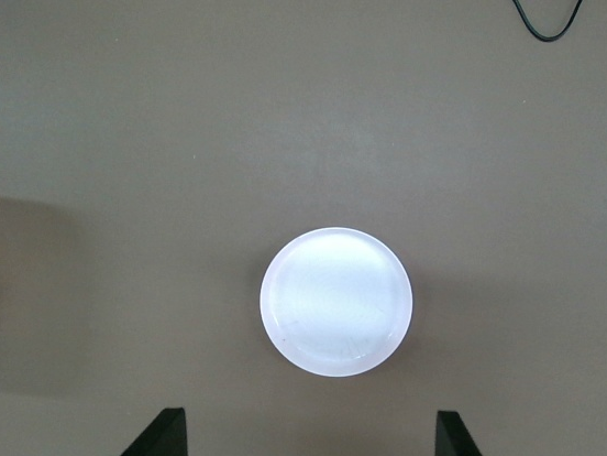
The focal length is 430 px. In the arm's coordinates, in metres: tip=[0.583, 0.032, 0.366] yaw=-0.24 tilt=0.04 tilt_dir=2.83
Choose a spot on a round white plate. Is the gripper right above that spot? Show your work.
Round white plate: pixel (337, 289)
Spot straight below the gripper: (344, 281)
Gap right in the image ~ -0.010 m
Gap up in the image ~ -0.010 m
Image right, in the arm's axes = (cos(yaw), sin(yaw)) = (cos(-0.24), sin(-0.24)) = (0.971, -0.238)
Image up, in the arm's axes = (-sin(yaw), cos(yaw)) = (0.238, 0.971)
Move = gap right * image right + gap up * image up = -0.010 * (0.971, -0.238) + (-0.010) * (0.238, 0.971) = (-0.012, -0.007) m
Goal = tip + move = (0.583, 0.032) + (-0.012, -0.007) = (0.571, 0.025) m
Length of the move = sqrt((-0.012)**2 + (-0.007)**2) = 0.014 m
Lined up (within 0.02 m)? 0.014 < 0.02, so yes
